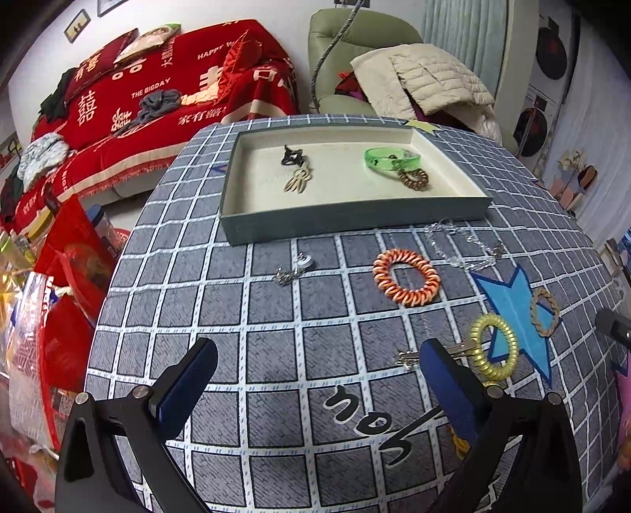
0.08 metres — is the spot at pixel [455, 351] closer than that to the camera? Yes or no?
no

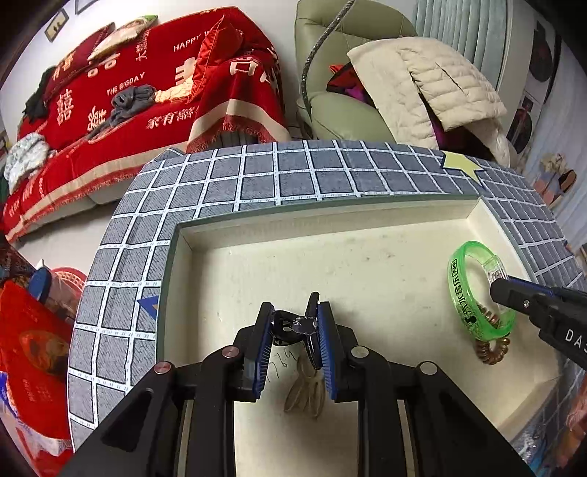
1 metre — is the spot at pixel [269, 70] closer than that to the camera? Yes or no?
yes

